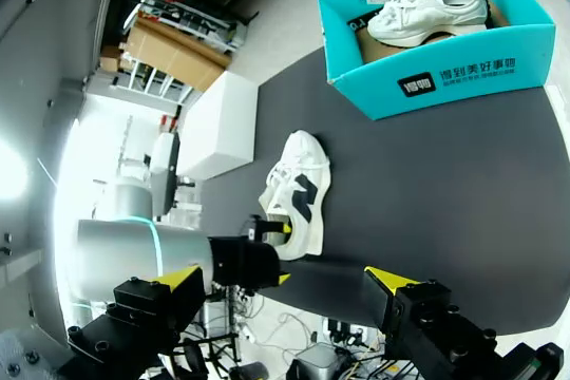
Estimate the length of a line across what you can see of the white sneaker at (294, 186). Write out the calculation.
Physical size ≈ 27.6 cm
Opposite edges: (285, 260), (302, 131)
Size in the image = √((302 − 285)² + (260 − 131)²) = 130 px
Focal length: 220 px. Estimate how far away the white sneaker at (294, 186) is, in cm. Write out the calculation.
Distance = focal length × physical size / size in the image = 220 × 27.6 / 130 = 46.7 cm
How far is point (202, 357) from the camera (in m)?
1.704
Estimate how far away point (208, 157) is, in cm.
65.7
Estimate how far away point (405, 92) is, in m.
0.303
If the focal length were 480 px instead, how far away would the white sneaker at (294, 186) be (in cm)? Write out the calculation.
Distance = focal length × physical size / size in the image = 480 × 27.6 / 130 = 101.9 cm
